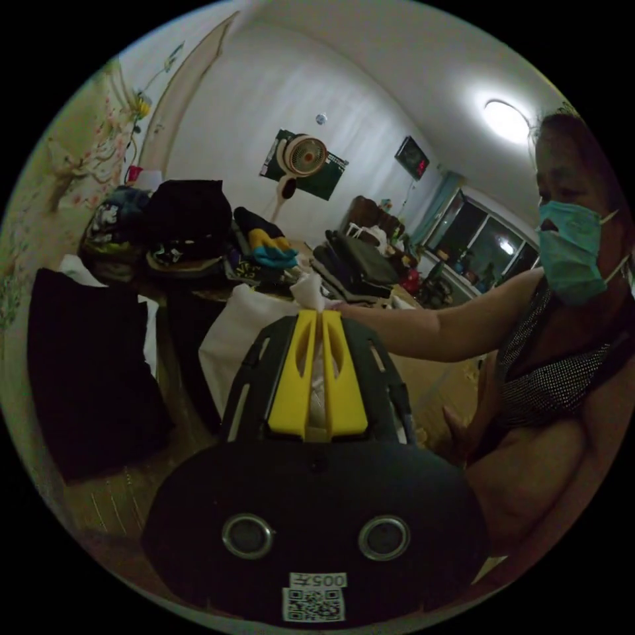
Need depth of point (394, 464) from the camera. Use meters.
0.045 m
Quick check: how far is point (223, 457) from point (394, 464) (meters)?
0.054 m
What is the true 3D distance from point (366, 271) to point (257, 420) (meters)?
1.381 m
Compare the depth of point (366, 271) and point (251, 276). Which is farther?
Point (366, 271)
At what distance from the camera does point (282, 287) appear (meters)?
1.192 m
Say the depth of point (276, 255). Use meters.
1.052 m
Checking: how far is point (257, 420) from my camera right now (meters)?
0.062 m
